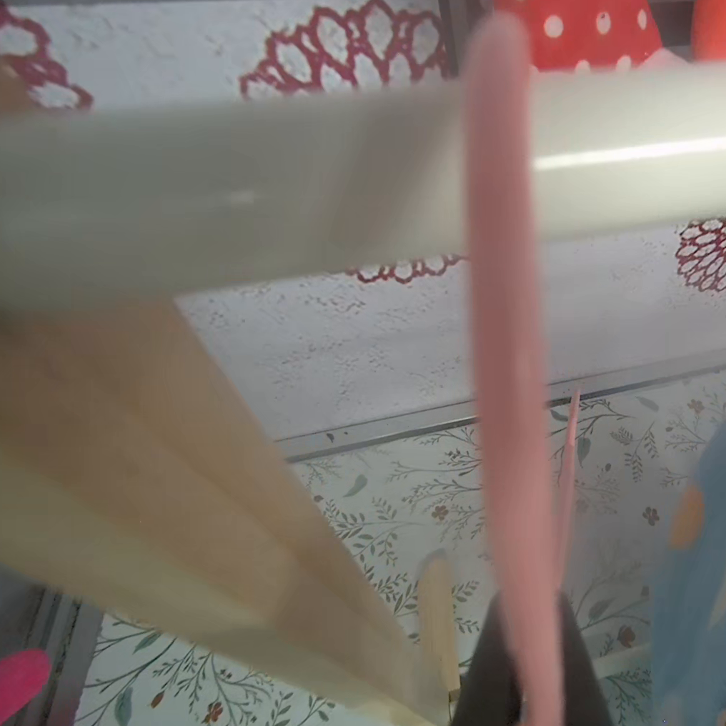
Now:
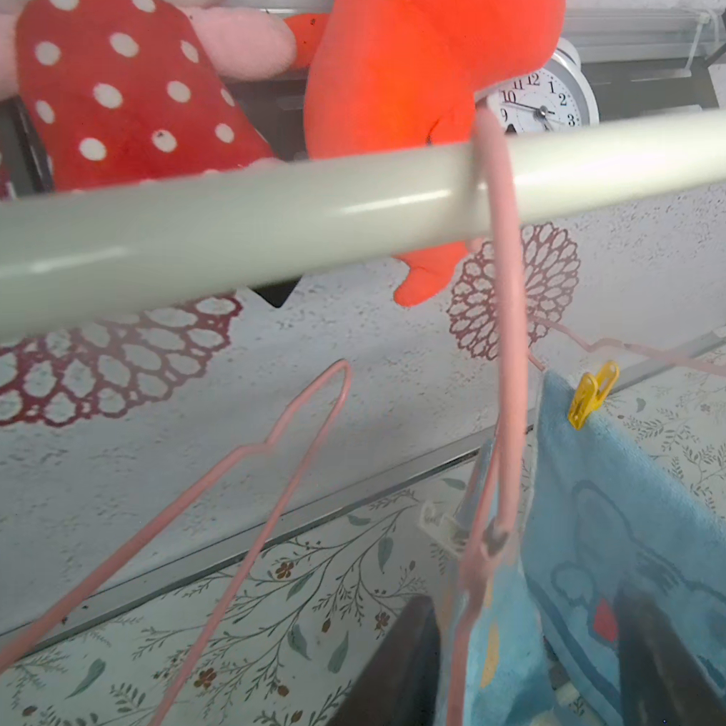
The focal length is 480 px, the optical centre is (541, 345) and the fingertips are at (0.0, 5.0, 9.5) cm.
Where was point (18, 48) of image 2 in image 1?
out of view
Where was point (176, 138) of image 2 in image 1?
[611, 21]
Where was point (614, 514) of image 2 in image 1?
out of view
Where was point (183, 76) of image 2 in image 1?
out of view
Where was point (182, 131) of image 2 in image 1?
[617, 15]
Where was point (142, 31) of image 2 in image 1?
out of view
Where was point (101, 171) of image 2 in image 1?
[553, 50]
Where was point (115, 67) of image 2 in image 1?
out of view
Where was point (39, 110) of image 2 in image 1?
out of view
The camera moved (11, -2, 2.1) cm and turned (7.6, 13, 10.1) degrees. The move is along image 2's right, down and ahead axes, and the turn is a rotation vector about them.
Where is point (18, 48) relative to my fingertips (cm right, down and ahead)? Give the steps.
Match in image 1: out of view, so can't triangulate
Depth ≈ 17.6 cm
Right of the camera ≈ -19.2 cm
Down from the camera ≈ -10.3 cm
From the fingertips = (right, down, depth) − fingertips = (-19.2, -10.3, 17.6) − (0.0, 5.0, 9.5) = (-19.2, -15.3, 8.1) cm
Between the fingers? no
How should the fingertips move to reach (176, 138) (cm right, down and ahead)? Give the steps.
Match in image 1: (611, 21)
Lens distortion: small
With the camera's turn undone = (611, 21) rotated by (-7.6, -13, -10.1) degrees = (452, 108)
Shift in x = 452 − 176 = 276 px
Pixels from centre = 452 − 541 = -89 px
Depth = (focal length × move right − pixels from centre × move ahead) ÷ shift = (480 × 11 − (-89) × 2.1) ÷ 276 = (5280 − (-186.9)) ÷ 276 = 5466.9 ÷ 276 = 19.8 cm
Right of the camera ≈ -15.0 cm
Down from the camera ≈ -8.0 cm
From the fingertips = (right, down, depth) − fingertips = (-15.0, -8.0, 19.8) − (0.0, 5.0, 9.5) = (-15.0, -13.0, 10.3) cm
Between the fingers? no
